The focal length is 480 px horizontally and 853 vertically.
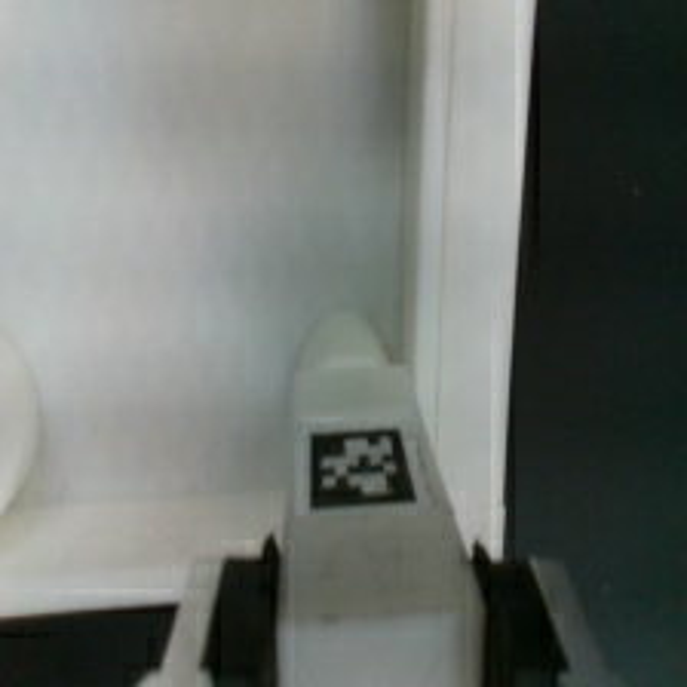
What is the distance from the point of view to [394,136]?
0.492 ft

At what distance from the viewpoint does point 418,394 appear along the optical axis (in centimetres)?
13.8

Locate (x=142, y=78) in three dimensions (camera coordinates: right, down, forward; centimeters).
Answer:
(-6.0, -4.3, 14.3)

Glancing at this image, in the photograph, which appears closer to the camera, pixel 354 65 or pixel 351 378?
pixel 351 378

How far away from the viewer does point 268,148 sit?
14.9 centimetres

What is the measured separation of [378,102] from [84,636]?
14.9 centimetres

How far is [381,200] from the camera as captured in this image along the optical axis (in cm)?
15.3

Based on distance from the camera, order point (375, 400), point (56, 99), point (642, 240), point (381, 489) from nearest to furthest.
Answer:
1. point (381, 489)
2. point (375, 400)
3. point (56, 99)
4. point (642, 240)

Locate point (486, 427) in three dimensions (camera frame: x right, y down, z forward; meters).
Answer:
(0.040, 0.015, 0.141)

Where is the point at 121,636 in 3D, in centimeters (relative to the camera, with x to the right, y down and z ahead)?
(-8.3, 6.1, 17.8)

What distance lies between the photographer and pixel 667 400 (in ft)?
0.57

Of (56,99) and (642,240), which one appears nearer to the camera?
(56,99)

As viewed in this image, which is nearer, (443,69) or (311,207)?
(443,69)

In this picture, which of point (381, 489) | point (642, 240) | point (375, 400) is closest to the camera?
point (381, 489)

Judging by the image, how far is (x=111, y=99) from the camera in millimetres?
143

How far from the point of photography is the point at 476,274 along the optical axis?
133 millimetres

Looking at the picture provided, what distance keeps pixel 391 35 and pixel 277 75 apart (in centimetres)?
3.5

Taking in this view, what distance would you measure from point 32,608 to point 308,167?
0.356 feet

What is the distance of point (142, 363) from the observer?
0.16 meters

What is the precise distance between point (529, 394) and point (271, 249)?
0.09m

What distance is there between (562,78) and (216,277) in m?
0.12

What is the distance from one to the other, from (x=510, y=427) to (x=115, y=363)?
0.13 metres

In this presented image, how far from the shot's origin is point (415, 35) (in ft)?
0.44
